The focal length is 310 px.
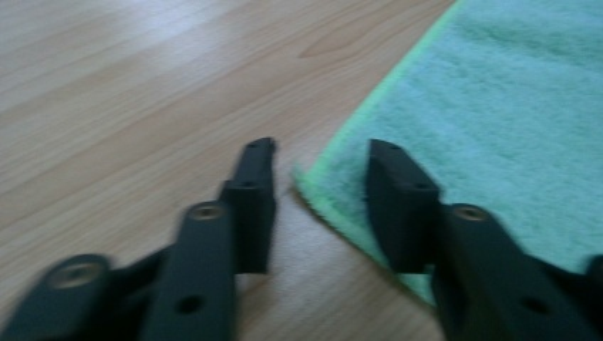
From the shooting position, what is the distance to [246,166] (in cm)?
8.5

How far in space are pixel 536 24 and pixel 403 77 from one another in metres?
0.076

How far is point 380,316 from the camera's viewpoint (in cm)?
9.5

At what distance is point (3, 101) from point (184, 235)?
0.120 m

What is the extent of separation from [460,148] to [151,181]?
116 millimetres

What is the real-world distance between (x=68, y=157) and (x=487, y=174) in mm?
157

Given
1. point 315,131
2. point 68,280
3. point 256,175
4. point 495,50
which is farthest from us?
point 495,50

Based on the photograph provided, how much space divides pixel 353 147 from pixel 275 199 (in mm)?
35

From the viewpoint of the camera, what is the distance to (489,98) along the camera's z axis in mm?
133

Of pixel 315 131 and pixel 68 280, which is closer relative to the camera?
pixel 68 280

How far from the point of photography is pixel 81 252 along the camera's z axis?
0.325 feet

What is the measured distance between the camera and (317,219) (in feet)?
0.355

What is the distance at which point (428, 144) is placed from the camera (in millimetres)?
109

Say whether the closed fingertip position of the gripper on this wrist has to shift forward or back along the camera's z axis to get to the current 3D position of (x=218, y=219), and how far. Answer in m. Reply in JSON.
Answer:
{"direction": "back", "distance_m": 0.038}

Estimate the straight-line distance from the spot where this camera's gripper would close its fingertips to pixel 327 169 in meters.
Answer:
0.008

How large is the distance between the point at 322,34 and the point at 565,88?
0.113 metres

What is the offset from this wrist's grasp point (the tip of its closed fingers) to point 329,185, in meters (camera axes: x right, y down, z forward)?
(0.005, 0.010, 0.003)

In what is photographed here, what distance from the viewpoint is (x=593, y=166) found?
0.119 meters

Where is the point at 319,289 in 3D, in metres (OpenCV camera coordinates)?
(0.006, 0.037, 0.098)

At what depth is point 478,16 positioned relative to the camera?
15.4cm

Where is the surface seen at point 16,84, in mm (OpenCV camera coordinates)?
(-120, -36, 128)

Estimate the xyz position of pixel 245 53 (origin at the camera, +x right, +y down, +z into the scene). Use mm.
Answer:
(-26, -55, 143)

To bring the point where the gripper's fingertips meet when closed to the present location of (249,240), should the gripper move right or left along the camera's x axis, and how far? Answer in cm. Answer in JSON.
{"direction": "left", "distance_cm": 1.8}

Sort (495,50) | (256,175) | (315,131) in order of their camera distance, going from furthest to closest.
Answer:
1. (495,50)
2. (315,131)
3. (256,175)

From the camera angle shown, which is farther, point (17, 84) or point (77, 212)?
point (17, 84)

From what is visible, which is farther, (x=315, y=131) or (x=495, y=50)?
(x=495, y=50)

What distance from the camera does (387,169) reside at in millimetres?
83
